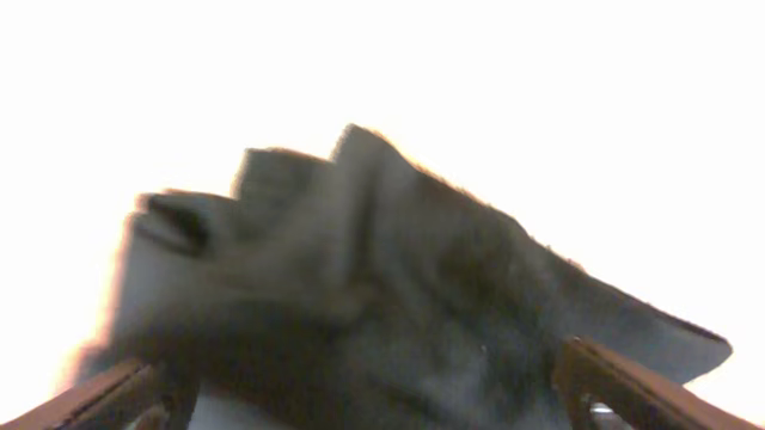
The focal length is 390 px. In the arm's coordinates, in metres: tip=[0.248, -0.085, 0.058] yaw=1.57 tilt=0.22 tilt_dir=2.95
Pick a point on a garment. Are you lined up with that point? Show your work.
Garment: pixel (360, 300)
Spot straight below the gripper: (372, 258)
Gap right in the image ≈ -0.005 m
Gap up in the image ≈ -0.019 m
Image right, in the arm's axes = (cos(yaw), sin(yaw)) = (cos(1.57), sin(1.57)) = (0.001, 1.000)
Image up, in the arm's axes = (-sin(yaw), cos(yaw)) = (-1.000, 0.001)
Move = gap right × image right + gap up × image up = -0.005 × (0.001, 1.000) + (-0.019) × (-1.000, 0.001) = (0.019, -0.005) m
Target = tip + move = (0.248, -0.085) + (0.019, -0.005) = (0.267, -0.090) m
Length of the move = √(0.019² + (-0.005)²) = 0.01965 m
Lined up (within 0.02 m)? 0.01965 < 0.02, so yes
